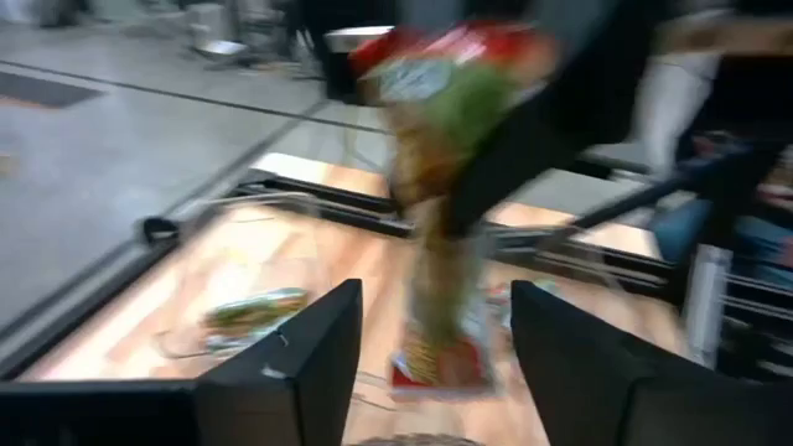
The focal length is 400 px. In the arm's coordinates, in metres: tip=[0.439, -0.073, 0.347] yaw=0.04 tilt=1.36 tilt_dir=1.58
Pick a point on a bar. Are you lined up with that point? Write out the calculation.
Bar: pixel (433, 197)
Going straight down, the gripper lands at: (437, 296)
Gap right in the picture: about -0.005 m
Gap up in the picture: about 0.006 m
Picture right, in the arm's axes = (cos(yaw), sin(yaw)) = (cos(0.04), sin(0.04)) = (0.999, 0.040)
Picture up, in the arm's axes = (-sin(yaw), cos(yaw)) = (-0.040, 0.999)
Move = gap right * picture right + gap up * picture up = -0.005 * (0.999, 0.040) + 0.006 * (-0.040, 0.999) = (-0.005, 0.006) m
Target = tip + move = (0.439, -0.073) + (-0.005, 0.006) = (0.434, -0.067) m
Distance to move = sqrt((-0.005)^2 + 0.006^2) = 0.008 m
Lined up (within 0.02 m)? 0.008 < 0.02, so yes
